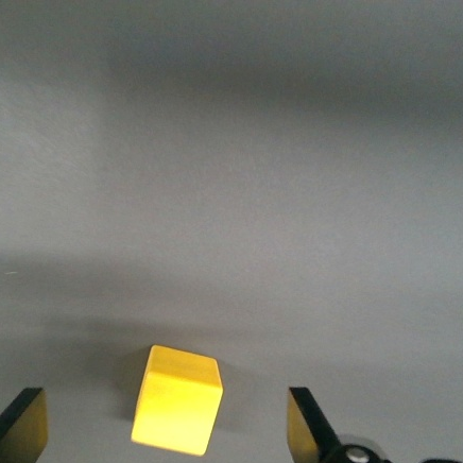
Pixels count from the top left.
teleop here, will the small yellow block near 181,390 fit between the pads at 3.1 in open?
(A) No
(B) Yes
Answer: (B)
